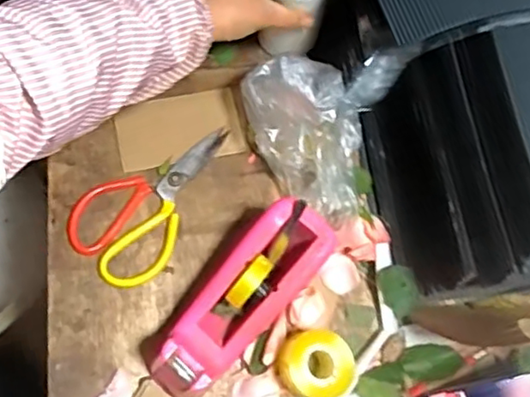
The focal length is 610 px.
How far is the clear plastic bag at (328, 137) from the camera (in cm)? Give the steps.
Edges: (334, 67), (334, 225)
Physical size ≈ 16.0 cm
Size in the image = 225 - 67 = 158 px
Depth = focal length · physical size / size in the image = 610 · 16.0 / 158 = 61.8 cm
